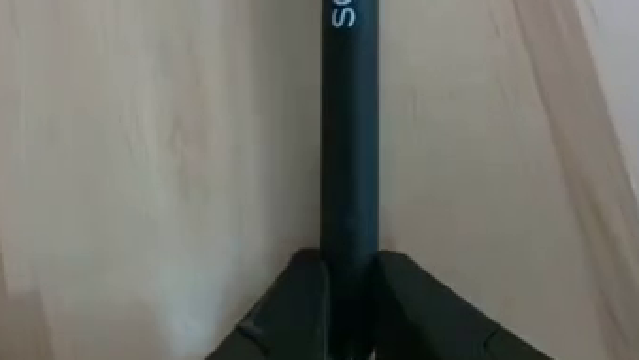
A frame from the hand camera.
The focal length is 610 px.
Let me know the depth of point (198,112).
4.2in.
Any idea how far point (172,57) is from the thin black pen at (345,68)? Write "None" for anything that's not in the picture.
roughly 1.2in
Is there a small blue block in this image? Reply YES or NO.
NO
